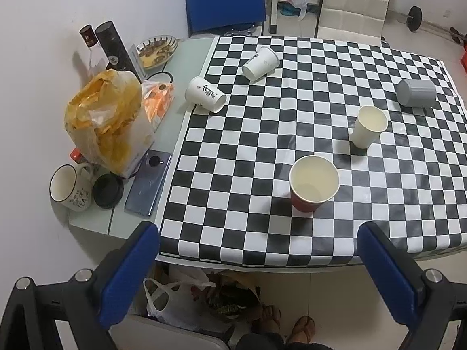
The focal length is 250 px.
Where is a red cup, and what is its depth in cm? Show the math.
Pixel: (314, 180)
Opposite edges: (290, 185), (339, 181)
Size in pixels = √((339 - 290)² + (185 - 181)²) = 49 px
Actual size ≈ 9.0 cm
Depth = focal length × actual size / size in pixels = 250 × 9.0 / 49 = 45.9 cm
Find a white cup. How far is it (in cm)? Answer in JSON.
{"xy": [72, 184], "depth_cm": 47.0}
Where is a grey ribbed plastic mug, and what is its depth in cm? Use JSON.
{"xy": [413, 92], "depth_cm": 58.1}
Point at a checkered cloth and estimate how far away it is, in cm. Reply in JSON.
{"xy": [420, 182], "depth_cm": 52.4}
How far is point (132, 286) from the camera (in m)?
0.08
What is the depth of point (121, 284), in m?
0.07
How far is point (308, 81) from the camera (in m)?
0.69
